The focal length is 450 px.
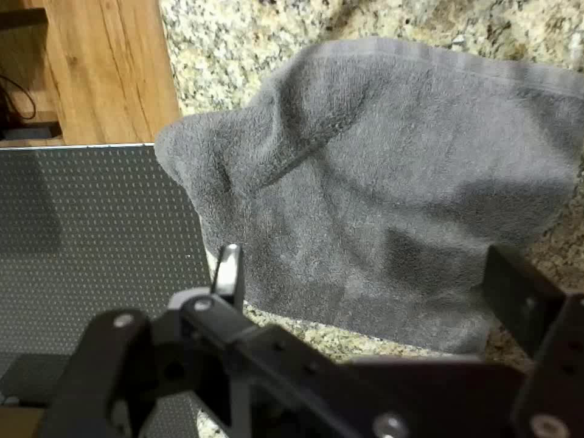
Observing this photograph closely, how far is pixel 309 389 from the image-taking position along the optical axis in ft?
0.26

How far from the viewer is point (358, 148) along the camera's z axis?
0.38 metres

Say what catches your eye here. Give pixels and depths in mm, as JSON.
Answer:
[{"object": "grey towel", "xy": [396, 152], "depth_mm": 374}]

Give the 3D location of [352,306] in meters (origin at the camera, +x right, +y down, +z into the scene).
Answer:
(0.067, 0.097, 0.493)

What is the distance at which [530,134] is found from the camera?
377 millimetres

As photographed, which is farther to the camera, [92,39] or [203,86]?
[92,39]

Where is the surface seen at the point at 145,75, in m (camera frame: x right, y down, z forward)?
(-0.417, -0.409, 1.267)

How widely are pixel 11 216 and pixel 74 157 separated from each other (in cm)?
36.1

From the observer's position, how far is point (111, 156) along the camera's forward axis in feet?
4.54

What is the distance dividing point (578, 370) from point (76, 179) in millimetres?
1548

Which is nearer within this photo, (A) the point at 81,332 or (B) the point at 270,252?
(B) the point at 270,252

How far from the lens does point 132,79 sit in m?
1.27

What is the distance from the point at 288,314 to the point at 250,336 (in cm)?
41.9

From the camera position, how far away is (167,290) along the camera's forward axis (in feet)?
5.28

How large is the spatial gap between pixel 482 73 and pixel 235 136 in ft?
0.68

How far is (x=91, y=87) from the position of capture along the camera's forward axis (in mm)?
1293

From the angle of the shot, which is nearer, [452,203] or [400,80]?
[400,80]

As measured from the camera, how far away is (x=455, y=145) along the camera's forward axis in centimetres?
37.5
